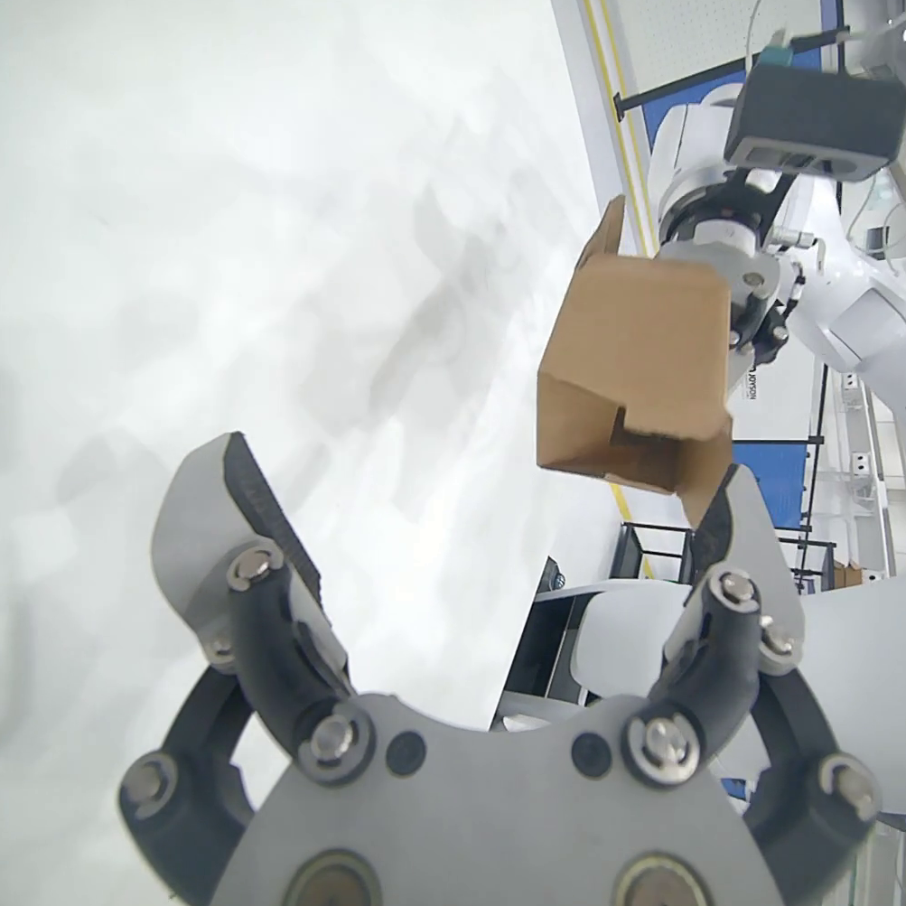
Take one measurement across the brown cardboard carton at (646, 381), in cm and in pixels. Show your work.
Real size ≈ 12.2 cm
Edge pixels: (609, 479), (693, 263)
Size in the image = sqrt((693 - 609)^2 + (479 - 263)^2) = 232 px
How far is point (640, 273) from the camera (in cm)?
22.0
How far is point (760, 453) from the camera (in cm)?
363.5
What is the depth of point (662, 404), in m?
0.174
